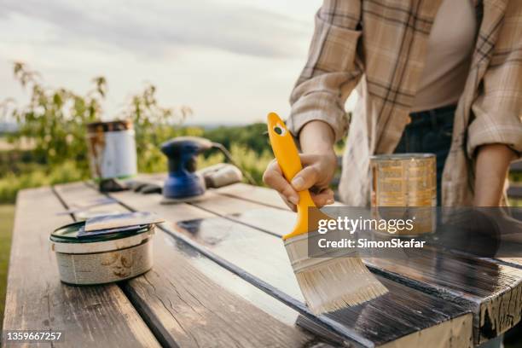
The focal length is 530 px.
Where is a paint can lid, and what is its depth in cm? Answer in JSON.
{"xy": [98, 241], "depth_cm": 70.9}
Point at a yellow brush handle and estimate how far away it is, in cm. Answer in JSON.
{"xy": [289, 168], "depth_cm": 64.7}
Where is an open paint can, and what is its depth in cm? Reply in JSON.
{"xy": [101, 254], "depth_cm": 70.6}
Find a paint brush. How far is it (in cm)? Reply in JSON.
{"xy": [317, 269], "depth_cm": 59.7}
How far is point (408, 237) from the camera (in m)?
0.791
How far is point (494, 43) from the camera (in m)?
0.936
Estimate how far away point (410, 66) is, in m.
1.007
